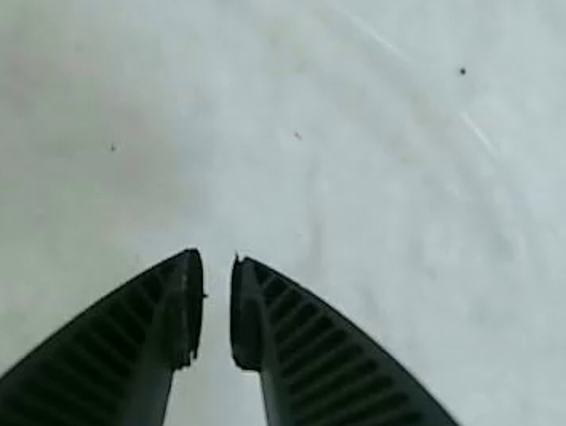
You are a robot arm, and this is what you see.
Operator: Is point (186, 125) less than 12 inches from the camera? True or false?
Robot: True
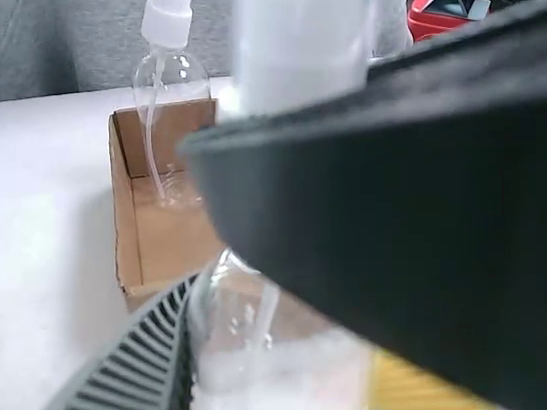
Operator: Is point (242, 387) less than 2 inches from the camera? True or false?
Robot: False
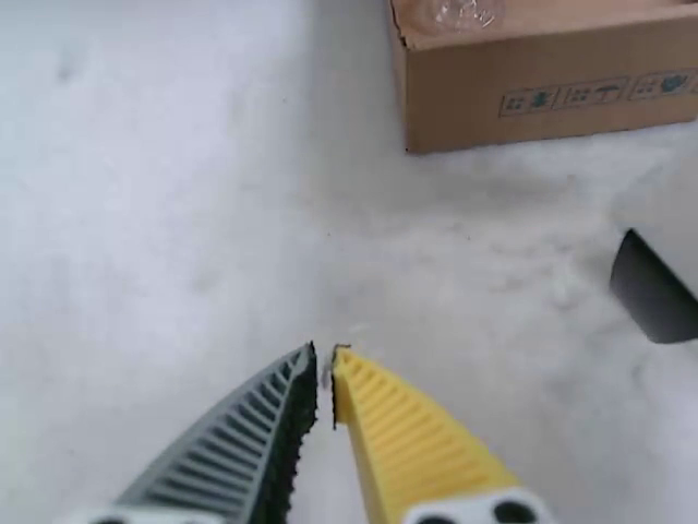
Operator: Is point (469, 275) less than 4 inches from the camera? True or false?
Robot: False
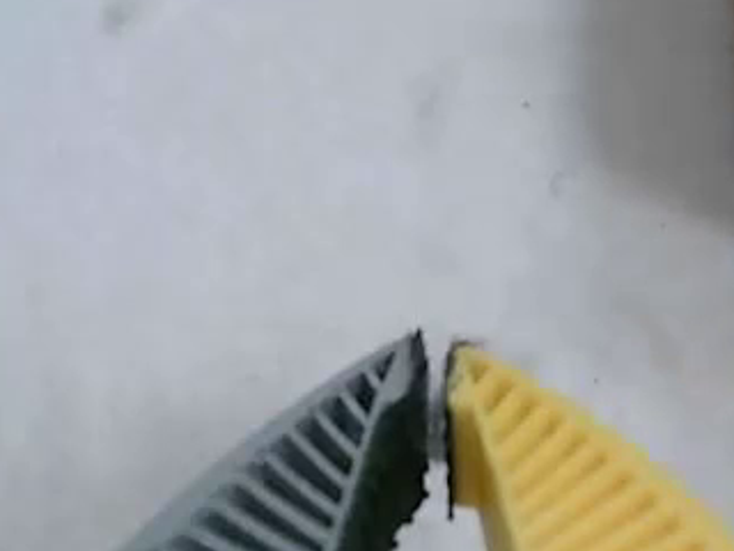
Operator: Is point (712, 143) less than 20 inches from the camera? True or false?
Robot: True
